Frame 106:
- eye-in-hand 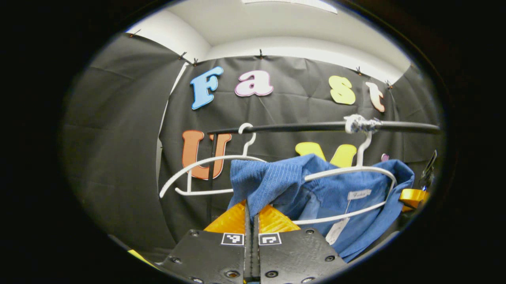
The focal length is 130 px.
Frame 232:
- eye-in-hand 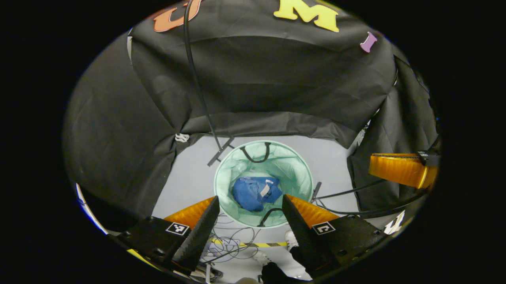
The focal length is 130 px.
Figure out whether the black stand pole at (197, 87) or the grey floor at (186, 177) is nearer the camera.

the black stand pole

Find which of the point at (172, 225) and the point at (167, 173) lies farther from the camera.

the point at (167, 173)

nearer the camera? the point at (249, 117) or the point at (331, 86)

the point at (331, 86)

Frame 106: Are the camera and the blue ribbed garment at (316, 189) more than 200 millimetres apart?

nope

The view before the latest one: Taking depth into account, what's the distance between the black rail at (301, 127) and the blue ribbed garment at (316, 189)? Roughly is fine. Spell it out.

one hundred twenty millimetres

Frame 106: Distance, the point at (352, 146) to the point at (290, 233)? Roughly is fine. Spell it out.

six hundred twenty-seven millimetres

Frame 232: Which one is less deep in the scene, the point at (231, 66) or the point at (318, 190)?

the point at (231, 66)

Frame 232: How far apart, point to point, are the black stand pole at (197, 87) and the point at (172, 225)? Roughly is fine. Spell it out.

five hundred ninety-three millimetres

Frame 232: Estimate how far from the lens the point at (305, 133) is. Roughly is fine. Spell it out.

nine hundred fifty millimetres

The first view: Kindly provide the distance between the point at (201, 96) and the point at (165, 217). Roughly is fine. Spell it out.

nine hundred seventy-three millimetres

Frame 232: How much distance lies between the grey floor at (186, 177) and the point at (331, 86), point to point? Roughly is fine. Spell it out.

one thousand three hundred fifty-four millimetres

